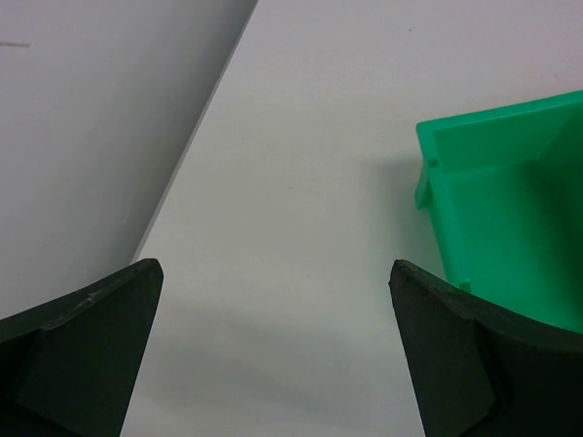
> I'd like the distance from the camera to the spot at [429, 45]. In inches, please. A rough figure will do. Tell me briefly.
From the lens, the spot at [429, 45] is about 16 inches away.
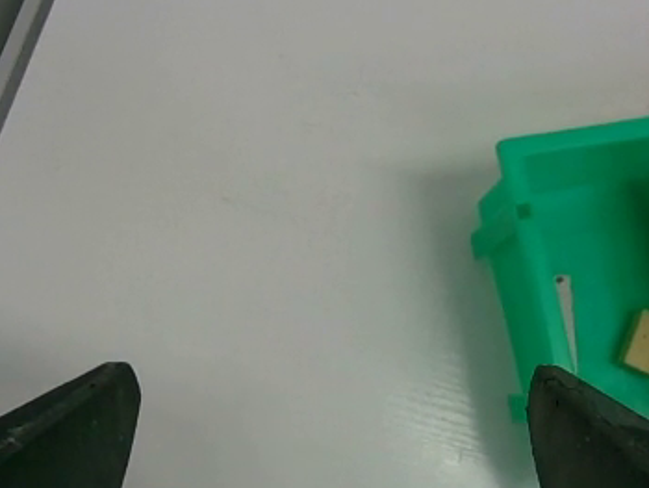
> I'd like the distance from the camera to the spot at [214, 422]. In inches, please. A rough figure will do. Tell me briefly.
From the lens, the spot at [214, 422] is about 14 inches away.
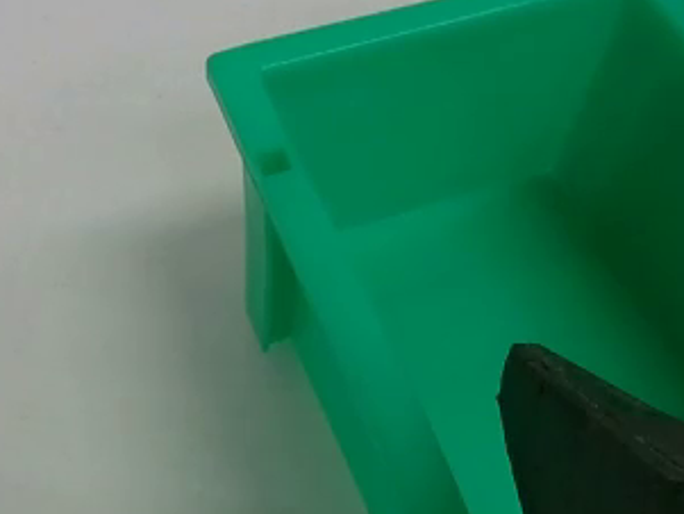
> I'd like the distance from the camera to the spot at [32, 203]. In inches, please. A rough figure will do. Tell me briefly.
From the lens, the spot at [32, 203] is about 11 inches away.
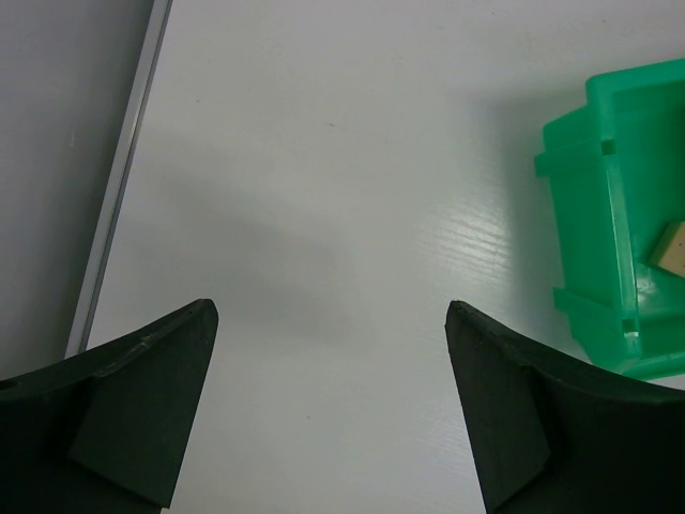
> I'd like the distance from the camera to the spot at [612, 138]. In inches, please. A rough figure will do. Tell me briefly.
From the lens, the spot at [612, 138] is about 8 inches away.
